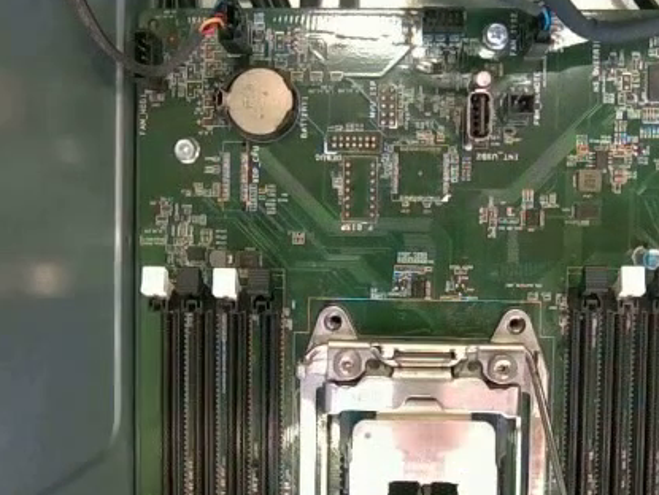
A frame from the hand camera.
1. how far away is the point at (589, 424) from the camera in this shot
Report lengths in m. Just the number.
0.183
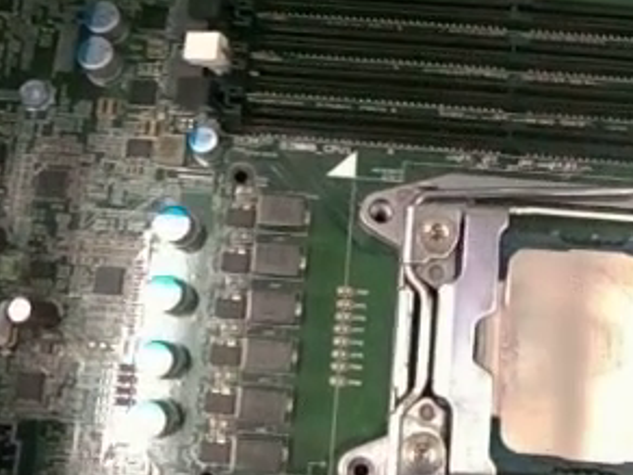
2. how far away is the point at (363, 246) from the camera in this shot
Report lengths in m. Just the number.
0.191
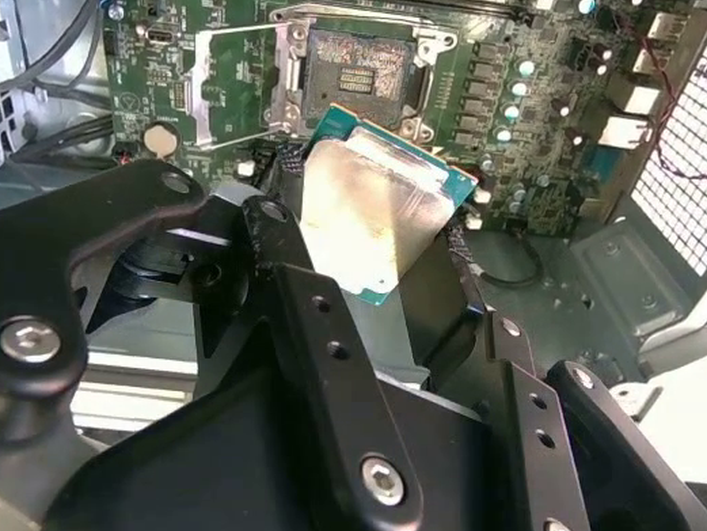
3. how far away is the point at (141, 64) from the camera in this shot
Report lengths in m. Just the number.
0.297
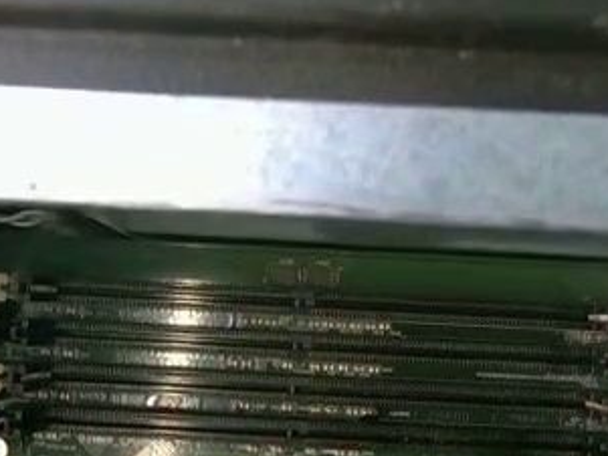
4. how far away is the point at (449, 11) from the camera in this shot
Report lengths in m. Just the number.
0.044
